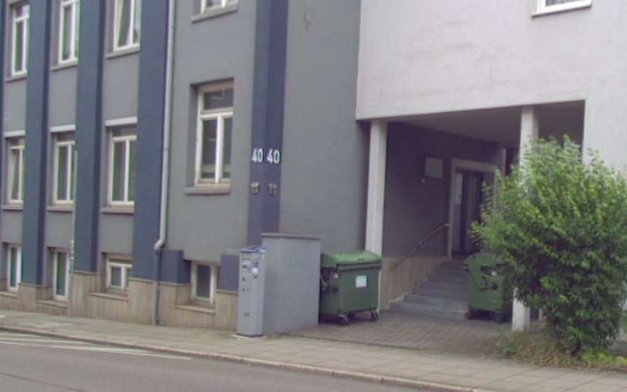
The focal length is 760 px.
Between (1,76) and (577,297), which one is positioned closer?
(577,297)

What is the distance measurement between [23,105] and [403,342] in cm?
1530

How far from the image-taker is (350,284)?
15.2 metres

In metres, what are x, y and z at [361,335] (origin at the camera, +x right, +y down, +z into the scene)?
(0.92, 2.56, 14.27)

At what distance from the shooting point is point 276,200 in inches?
603

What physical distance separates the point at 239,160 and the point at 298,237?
7.19 feet

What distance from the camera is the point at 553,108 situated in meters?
14.3

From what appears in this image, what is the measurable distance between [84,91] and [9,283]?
7.32 metres

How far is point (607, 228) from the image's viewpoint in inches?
397

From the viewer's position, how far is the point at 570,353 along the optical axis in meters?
10.4

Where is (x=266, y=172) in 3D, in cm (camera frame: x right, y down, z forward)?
(-90, -44, 1522)

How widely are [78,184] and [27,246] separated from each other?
3.36 meters

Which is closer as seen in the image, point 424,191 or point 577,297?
point 577,297

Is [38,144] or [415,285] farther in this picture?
[38,144]

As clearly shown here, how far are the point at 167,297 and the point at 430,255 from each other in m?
6.54

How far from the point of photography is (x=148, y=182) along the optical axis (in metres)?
18.1

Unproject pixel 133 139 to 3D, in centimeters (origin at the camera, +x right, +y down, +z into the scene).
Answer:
(-438, -134, 1928)

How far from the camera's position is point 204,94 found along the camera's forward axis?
17.7m

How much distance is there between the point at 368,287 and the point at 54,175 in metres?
10.9

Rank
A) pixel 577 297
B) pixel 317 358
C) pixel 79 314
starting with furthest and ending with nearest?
pixel 79 314
pixel 317 358
pixel 577 297

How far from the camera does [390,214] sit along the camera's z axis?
59.1ft

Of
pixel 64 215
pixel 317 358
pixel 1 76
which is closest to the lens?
pixel 317 358

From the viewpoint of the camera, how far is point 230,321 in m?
15.6
